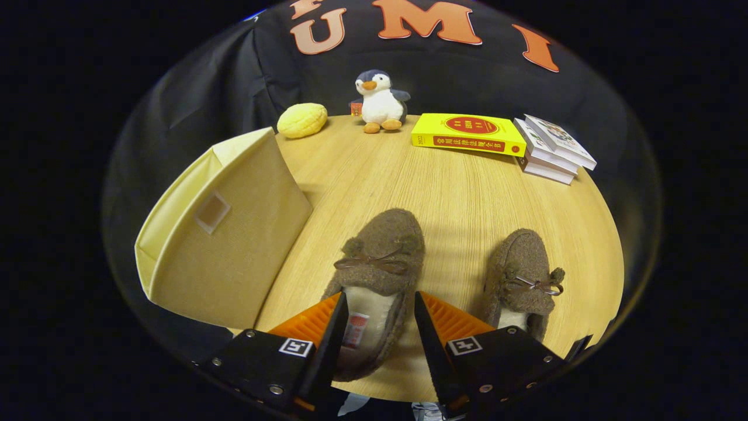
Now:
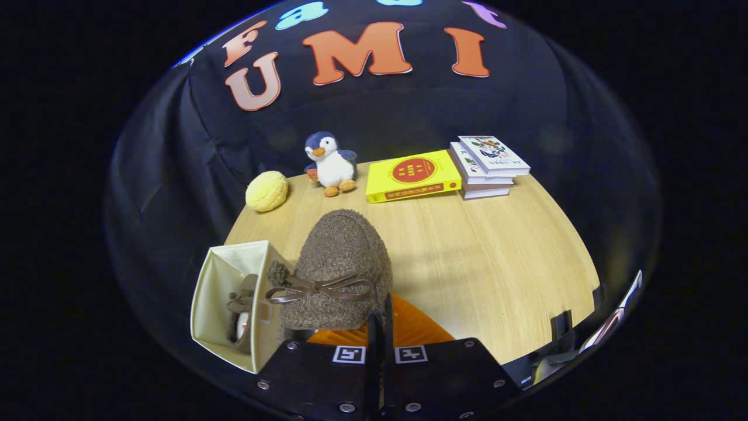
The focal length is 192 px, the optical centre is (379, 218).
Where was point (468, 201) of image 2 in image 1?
[528, 175]
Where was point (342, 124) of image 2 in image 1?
[400, 74]
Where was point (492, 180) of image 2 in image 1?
[557, 161]
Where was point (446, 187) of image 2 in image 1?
[507, 149]
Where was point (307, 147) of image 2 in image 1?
[358, 80]
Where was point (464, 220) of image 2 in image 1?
[522, 191]
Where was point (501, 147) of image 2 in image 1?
[568, 136]
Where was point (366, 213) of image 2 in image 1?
[407, 154]
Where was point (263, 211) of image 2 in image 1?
[292, 137]
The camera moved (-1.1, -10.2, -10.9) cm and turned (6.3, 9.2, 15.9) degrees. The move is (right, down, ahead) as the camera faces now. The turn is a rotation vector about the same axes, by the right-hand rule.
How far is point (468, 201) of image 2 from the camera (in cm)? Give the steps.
Same point in image 1: (528, 175)
Lens distortion: too large to triangulate
Depth ≈ 49.8 cm
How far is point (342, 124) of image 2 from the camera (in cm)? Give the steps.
Same point in image 1: (400, 74)
Lens distortion: too large to triangulate
Depth ≈ 69.0 cm
